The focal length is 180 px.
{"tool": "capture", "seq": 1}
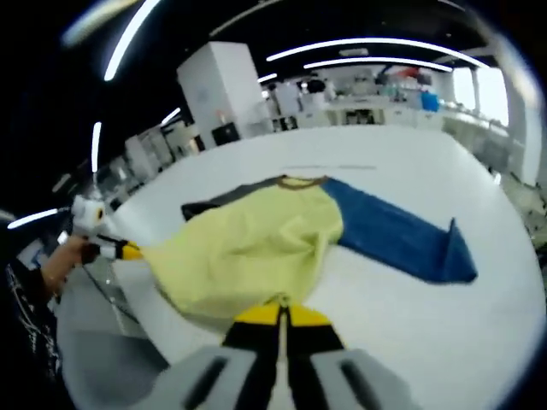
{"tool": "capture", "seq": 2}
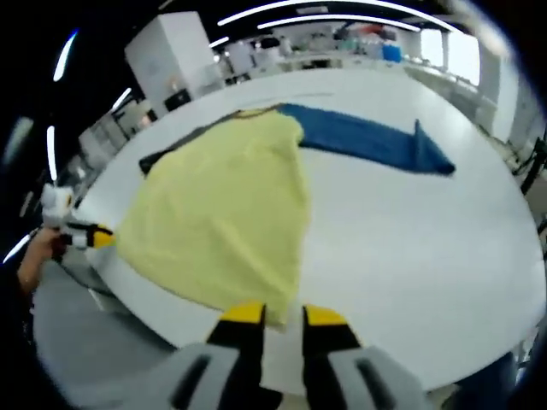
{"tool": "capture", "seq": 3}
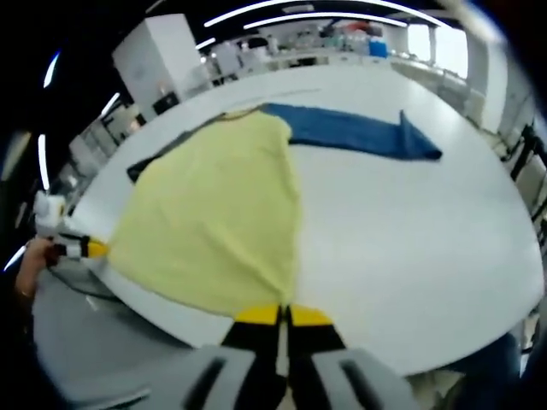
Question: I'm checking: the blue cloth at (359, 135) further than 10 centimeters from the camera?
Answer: Yes

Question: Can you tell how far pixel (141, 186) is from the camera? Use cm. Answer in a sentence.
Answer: From the viewpoint of this photo, pixel (141, 186) is 31.3 centimeters away.

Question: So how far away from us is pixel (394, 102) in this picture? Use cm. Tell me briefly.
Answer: The image puts pixel (394, 102) at a depth of 27.4 centimeters.

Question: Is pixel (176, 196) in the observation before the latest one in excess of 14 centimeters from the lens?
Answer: Yes

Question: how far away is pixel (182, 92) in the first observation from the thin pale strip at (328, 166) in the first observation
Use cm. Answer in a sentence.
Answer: The actual distance between the thin pale strip at (328, 166) in the first observation and pixel (182, 92) in the first observation is close to 380.4 centimeters.

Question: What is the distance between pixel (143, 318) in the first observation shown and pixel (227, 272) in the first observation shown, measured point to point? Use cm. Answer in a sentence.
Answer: The distance from pixel (143, 318) in the first observation shown to pixel (227, 272) in the first observation shown is 20.6 centimeters.

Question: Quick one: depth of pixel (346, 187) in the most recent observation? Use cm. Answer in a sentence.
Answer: The z-distance from the camera to pixel (346, 187) in the most recent observation is 17.7 centimeters.

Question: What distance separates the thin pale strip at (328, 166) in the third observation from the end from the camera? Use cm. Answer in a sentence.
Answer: Looking through the camera, the thin pale strip at (328, 166) in the third observation from the end is about 48.2 centimeters away.

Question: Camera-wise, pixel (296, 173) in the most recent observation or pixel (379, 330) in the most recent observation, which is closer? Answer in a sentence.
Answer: Of pixel (296, 173) in the most recent observation and pixel (379, 330) in the most recent observation, the shallower in depth is pixel (379, 330) in the most recent observation.

